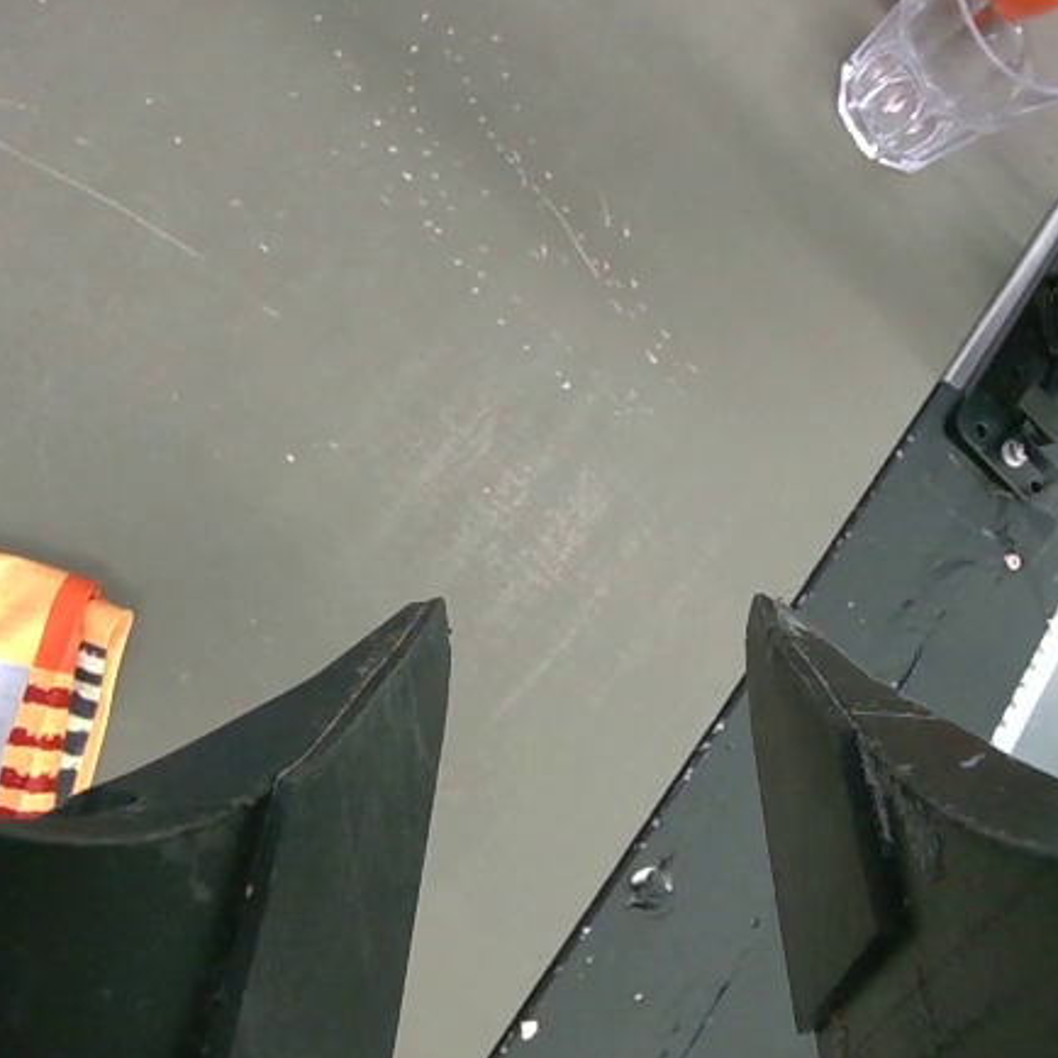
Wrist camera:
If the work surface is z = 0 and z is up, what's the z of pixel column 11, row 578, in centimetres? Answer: 1.6
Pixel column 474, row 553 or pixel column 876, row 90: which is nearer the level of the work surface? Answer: pixel column 474, row 553
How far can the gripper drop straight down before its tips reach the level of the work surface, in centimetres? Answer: 20.9
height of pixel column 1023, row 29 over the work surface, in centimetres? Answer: 5.2
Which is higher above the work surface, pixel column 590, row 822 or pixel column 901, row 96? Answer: pixel column 901, row 96
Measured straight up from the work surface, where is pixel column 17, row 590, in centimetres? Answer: 1.7
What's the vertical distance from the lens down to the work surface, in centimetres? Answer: 34.8
